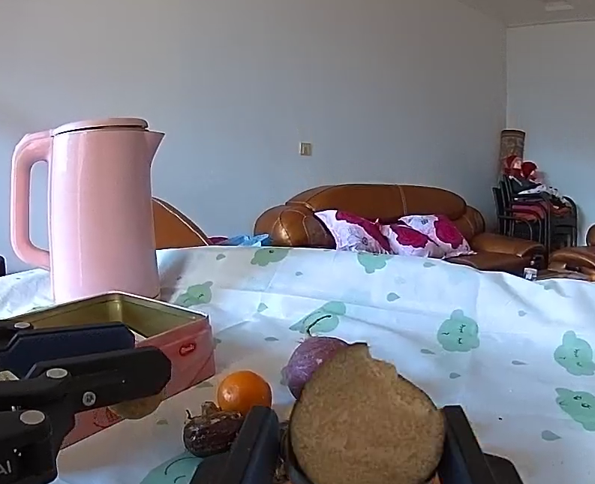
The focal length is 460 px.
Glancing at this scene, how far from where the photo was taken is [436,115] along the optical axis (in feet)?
12.78

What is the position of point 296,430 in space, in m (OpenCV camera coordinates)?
(-0.001, 0.042, 0.097)

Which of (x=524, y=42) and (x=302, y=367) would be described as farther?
(x=524, y=42)

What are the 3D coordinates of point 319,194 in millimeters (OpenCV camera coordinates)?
(141, -314, 3053)

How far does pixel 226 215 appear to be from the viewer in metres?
2.92

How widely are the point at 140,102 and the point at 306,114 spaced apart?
117.5 centimetres

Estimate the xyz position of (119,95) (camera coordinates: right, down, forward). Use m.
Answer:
(-1.050, -0.871, 2.473)

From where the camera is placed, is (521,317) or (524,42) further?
(524,42)

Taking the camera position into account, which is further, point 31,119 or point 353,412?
point 31,119

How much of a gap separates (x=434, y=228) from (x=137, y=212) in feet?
9.32

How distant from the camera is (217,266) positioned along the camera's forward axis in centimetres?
59.3

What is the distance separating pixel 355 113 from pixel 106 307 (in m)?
3.22

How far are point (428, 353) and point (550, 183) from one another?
14.691 feet

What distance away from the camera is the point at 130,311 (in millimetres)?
430

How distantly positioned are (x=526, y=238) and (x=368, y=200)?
1.65 metres

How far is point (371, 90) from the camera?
3.47 m

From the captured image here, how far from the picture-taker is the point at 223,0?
8.962 feet

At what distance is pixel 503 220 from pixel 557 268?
39.05 inches

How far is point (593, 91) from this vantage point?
3.63 meters

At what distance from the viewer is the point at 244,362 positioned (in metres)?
0.38

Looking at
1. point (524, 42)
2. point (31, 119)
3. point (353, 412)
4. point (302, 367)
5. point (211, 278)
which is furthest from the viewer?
point (524, 42)

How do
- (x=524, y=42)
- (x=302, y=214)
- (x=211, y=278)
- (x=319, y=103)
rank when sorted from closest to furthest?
(x=211, y=278)
(x=302, y=214)
(x=319, y=103)
(x=524, y=42)

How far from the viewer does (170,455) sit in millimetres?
241
